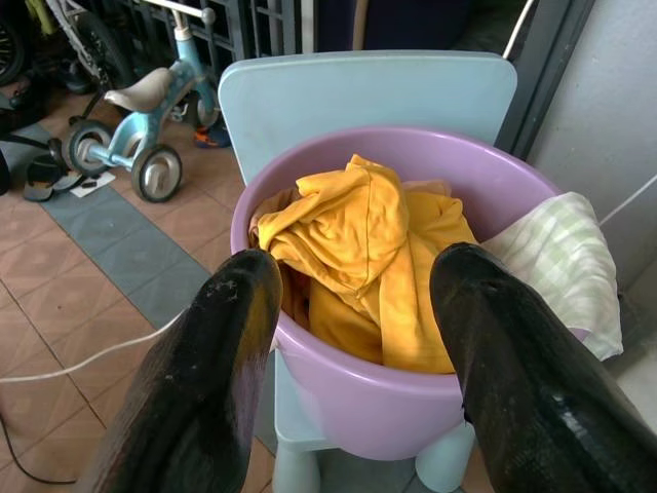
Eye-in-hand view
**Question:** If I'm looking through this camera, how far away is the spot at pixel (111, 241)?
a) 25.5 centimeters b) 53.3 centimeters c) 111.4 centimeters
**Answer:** c)

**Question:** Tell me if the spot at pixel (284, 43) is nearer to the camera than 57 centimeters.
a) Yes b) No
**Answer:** b)

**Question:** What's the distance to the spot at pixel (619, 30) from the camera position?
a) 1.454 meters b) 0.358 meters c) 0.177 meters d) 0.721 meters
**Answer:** d)

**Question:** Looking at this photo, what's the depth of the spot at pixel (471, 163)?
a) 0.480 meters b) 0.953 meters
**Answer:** a)

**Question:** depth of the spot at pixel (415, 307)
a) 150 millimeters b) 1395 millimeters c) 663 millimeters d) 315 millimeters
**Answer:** d)

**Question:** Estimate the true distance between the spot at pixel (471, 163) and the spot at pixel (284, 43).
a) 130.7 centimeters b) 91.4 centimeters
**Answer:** b)

